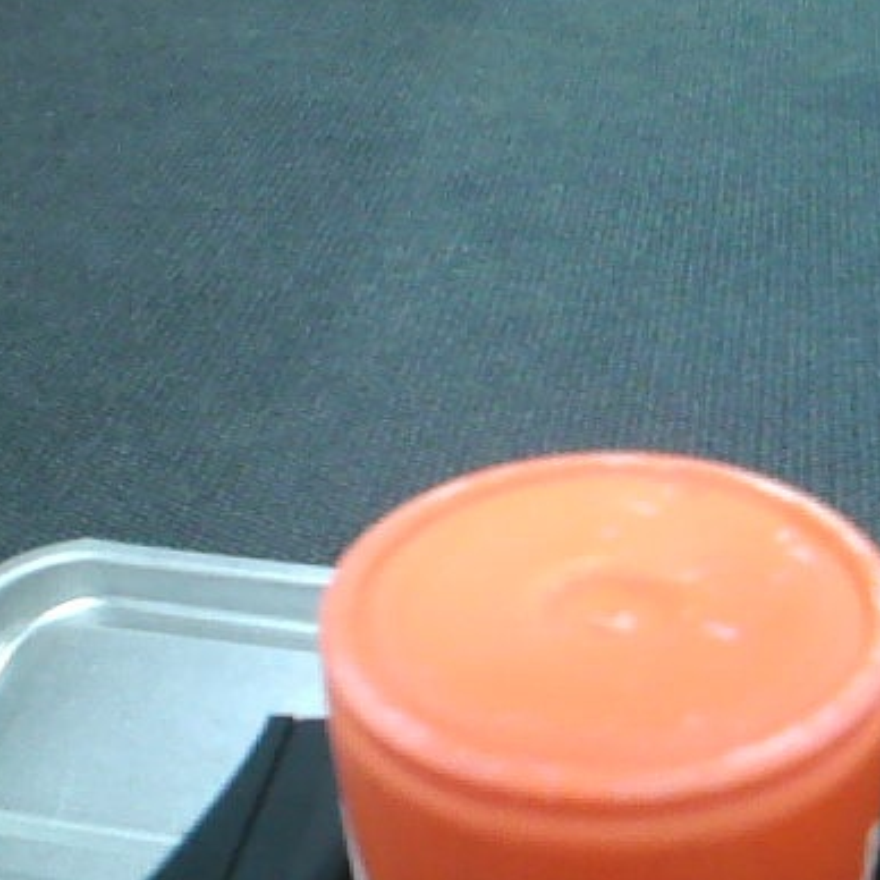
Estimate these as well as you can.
Should the hand be moved left or right to match up with the tray?
Confirmed: left.
Compute the up-down displacement of the capacitor from the gripper's pointing axis in the gripper's frame.
Jog 0.032 m up.
Would a 0.033 m advance of the TCP along its approach vector fall short of the tray? Reply YES or NO.
YES.
